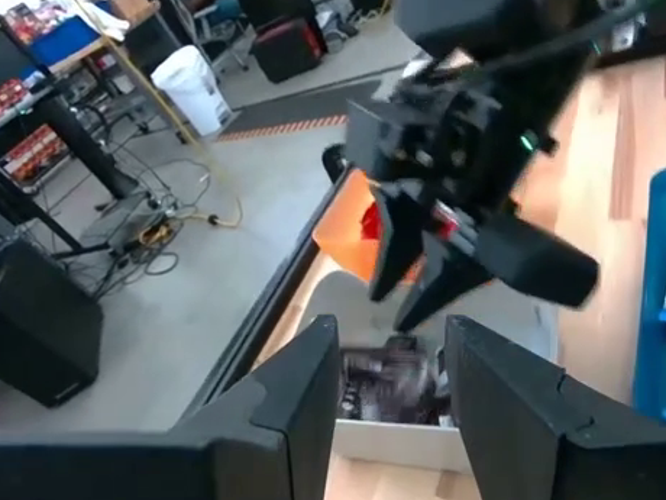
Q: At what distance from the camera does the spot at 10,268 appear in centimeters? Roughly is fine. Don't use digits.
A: Two hundred eighteen centimetres
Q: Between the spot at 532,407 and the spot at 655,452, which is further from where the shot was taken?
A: The spot at 532,407
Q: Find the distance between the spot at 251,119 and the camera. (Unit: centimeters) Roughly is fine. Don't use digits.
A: Three hundred ninety-seven centimetres
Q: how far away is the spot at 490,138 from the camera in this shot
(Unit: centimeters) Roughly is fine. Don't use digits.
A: Twenty-four centimetres
